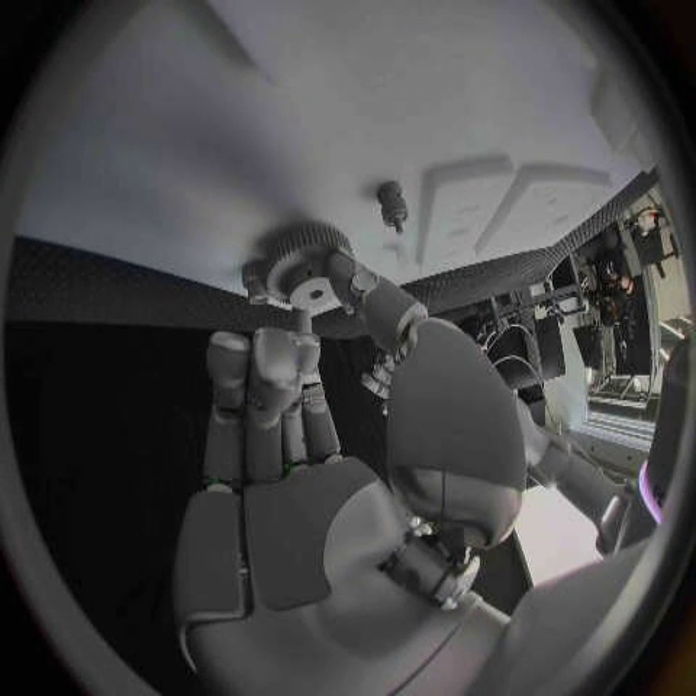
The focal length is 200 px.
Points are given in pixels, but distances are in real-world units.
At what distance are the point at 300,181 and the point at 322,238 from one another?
0.114 feet

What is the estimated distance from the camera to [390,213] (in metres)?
0.087

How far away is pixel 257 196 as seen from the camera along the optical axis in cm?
7.5

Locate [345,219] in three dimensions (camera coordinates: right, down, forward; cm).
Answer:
(0.2, -6.2, 10.7)

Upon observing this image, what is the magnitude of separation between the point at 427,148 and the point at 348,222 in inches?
2.27

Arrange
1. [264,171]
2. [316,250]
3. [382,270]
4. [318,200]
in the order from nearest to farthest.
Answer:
[264,171] → [318,200] → [316,250] → [382,270]

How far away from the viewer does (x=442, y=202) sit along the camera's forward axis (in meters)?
0.092

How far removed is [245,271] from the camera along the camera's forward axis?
12.2 centimetres

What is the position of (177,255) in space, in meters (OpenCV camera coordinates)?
(-0.098, -0.044, 0.086)

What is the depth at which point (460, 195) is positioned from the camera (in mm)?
86

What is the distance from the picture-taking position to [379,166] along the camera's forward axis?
2.91 inches

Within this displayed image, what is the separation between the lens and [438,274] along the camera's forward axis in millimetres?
247

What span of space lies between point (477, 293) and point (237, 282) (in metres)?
0.506

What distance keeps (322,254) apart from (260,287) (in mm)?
47

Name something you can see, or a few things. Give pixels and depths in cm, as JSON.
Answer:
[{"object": "gear", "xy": [300, 260], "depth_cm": 11.2}, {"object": "small upright peg", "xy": [387, 197], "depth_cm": 8.6}, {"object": "board", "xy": [218, 161], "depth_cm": 5.2}]

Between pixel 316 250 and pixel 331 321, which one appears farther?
pixel 331 321

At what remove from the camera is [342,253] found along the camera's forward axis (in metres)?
0.112

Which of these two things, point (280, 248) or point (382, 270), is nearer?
point (280, 248)
